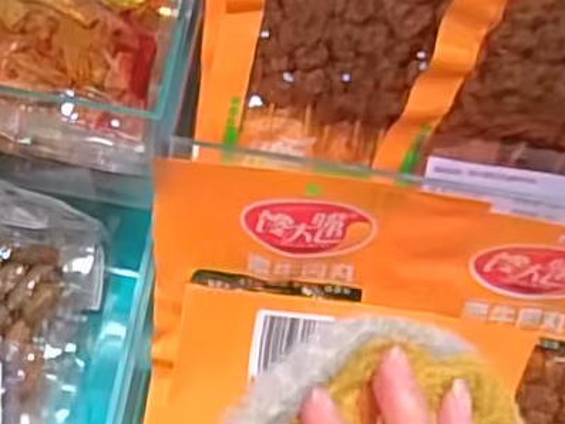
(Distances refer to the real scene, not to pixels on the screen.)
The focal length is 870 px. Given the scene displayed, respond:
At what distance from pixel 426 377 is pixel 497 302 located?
0.741ft

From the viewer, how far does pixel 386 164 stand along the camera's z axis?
496 millimetres

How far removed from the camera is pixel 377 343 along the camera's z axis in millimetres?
264

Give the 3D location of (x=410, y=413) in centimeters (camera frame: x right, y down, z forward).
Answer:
(3.5, 5.7, 26.2)

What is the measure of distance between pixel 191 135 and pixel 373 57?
115 mm

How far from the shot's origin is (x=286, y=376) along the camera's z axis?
9.44 inches

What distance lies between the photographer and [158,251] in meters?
0.483

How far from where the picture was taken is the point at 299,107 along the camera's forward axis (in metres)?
0.493

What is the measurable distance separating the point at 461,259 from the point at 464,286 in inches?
0.72

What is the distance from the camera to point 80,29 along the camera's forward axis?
481 mm

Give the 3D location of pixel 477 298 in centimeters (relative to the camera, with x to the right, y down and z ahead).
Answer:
(9.9, 4.5, 49.2)

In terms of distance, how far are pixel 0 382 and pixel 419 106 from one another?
0.273m

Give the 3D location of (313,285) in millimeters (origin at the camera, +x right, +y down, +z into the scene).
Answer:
(15, 40, 497)

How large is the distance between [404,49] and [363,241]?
0.101 metres

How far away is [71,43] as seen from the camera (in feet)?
1.559

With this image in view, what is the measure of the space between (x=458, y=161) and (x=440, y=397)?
226 millimetres

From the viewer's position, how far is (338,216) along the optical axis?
46.1 centimetres

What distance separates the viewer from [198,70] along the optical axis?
50.5 cm
